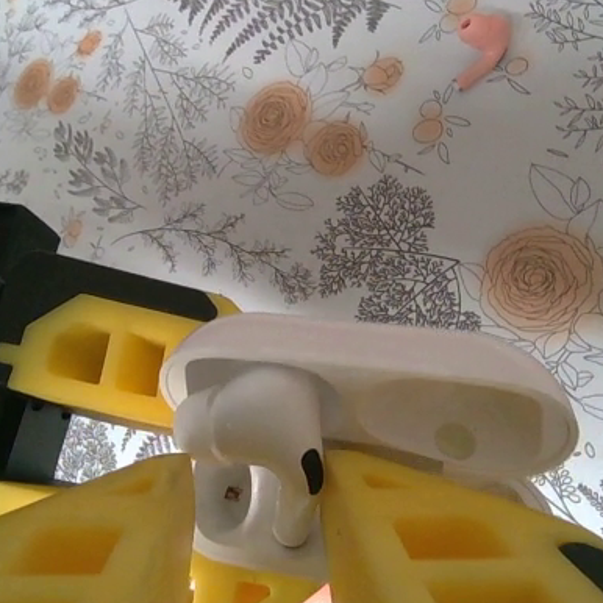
Query: If the case lid seen at (461, 400) were turned to face toward the white earbud seen at (261, 419), which way would it face in the image, left or right?
Result: left
Query: Which of the coral-pink earbud seen at (486, 33) or the case lid seen at (461, 400) could the wrist camera touch with a longer straight move?
Result: the coral-pink earbud
Query: Scanning the image right to left, which of the white earbud seen at (261, 419) or the coral-pink earbud seen at (486, 33) would the arm reach last?
Result: the white earbud
Query: Sorting objects by depth in ascending order, with depth measured from the camera, which comes first, the coral-pink earbud seen at (486, 33) or the white earbud seen at (261, 419)?
Result: the white earbud
Query: Which way, right or left, should the robot turn its wrist to bring the coral-pink earbud seen at (486, 33) to the middle of the picture?
Result: right
